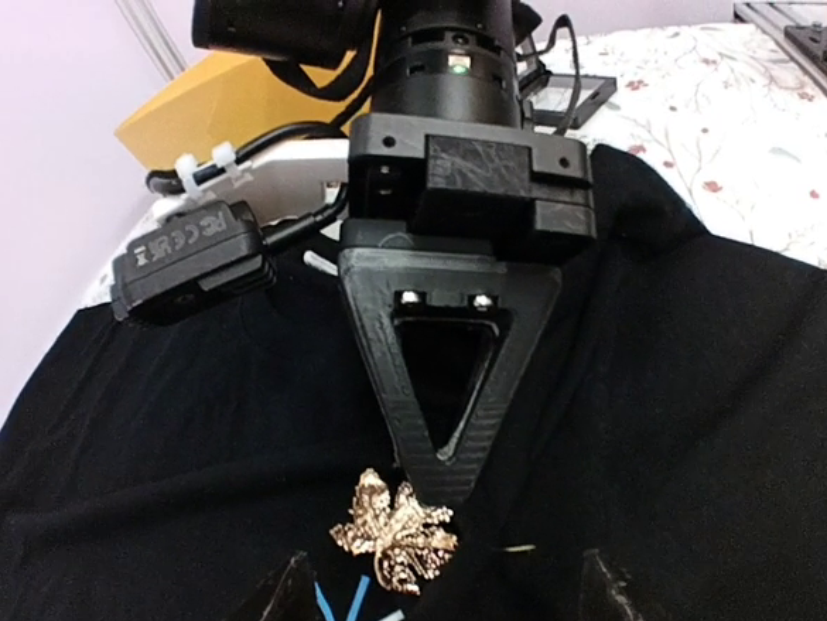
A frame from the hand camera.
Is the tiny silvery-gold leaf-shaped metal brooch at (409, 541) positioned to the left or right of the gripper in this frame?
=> left
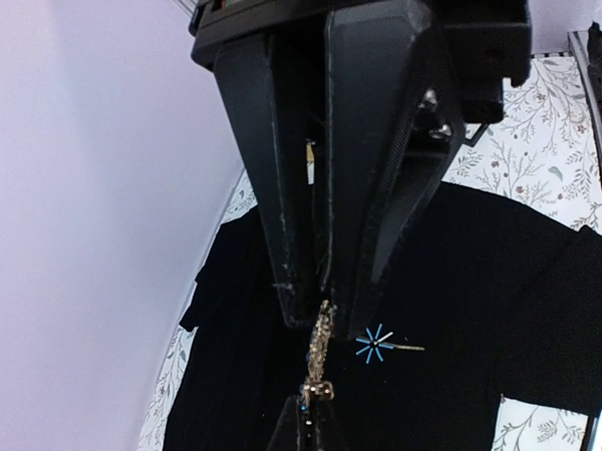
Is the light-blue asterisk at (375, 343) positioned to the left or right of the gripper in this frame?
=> right
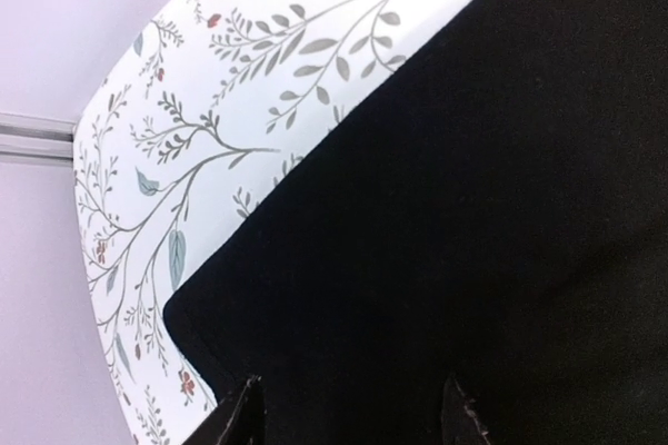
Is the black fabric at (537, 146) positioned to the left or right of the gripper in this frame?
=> right
